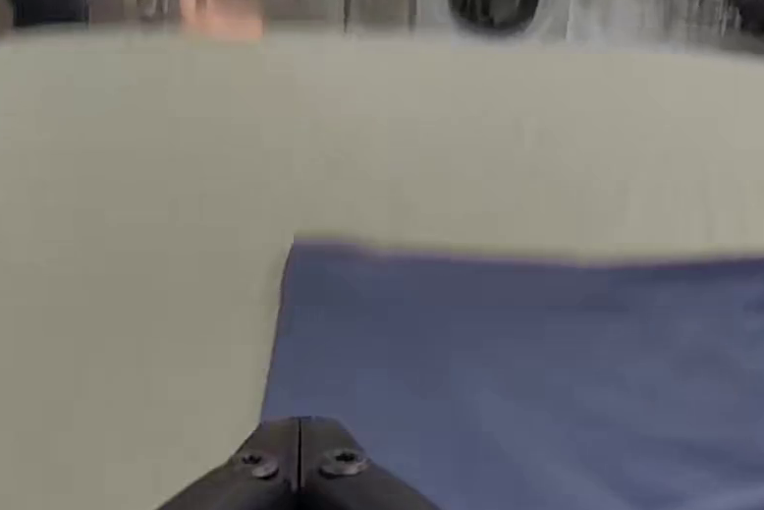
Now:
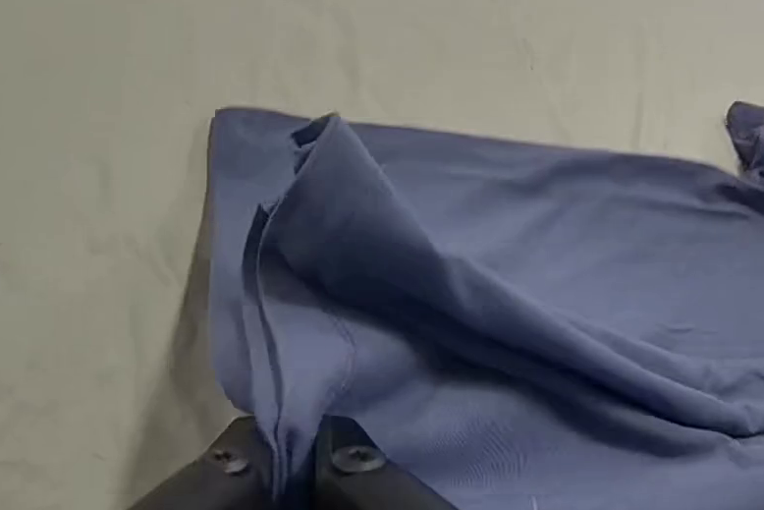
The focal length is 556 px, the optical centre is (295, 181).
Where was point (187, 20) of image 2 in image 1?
[235, 206]
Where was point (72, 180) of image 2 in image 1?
[114, 373]
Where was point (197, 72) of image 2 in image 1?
[245, 259]
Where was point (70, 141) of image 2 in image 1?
[114, 333]
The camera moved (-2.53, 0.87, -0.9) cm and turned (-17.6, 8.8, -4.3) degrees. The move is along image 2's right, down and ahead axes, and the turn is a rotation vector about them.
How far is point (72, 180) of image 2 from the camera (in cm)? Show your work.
In image 1: (114, 373)
Lens distortion: too large to triangulate
Estimated depth: about 30.0 cm
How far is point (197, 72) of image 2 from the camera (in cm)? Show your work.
In image 1: (245, 259)
Lens distortion: small
Without the rotation = (245, 259) rotated by (17.6, -8.8, 4.3) degrees = (156, 79)
Parallax in x = 156 - 197 = -41 px
Pixels from centre = 156 - 295 = -139 px
Depth = (focal length * move right - pixels from centre * move ahead) / parallax = (556 * (-2.53) - (-139) * (-0.9)) / (-41) = (-1406.68 - 125.1) / (-41) = -1531.78 / (-41) = 37.4 cm
